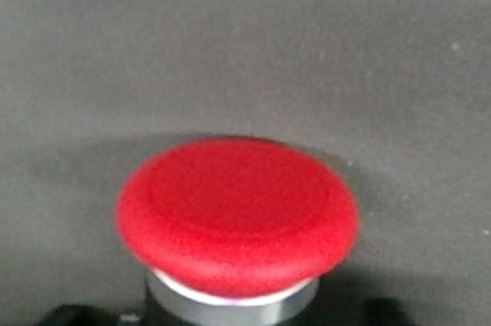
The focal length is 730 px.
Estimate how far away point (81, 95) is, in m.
0.14
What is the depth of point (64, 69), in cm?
13.4
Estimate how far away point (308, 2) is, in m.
0.13
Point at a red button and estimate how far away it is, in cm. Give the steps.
Position in the image: (245, 218)
Edges: (118, 217), (355, 217)
Span in pixels = 355 - 118 = 237 px
Physical span ≈ 3.8 cm
Distance from the camera = focal length * physical span / span in pixels = 730 * 3.8 / 237 = 11.7 cm
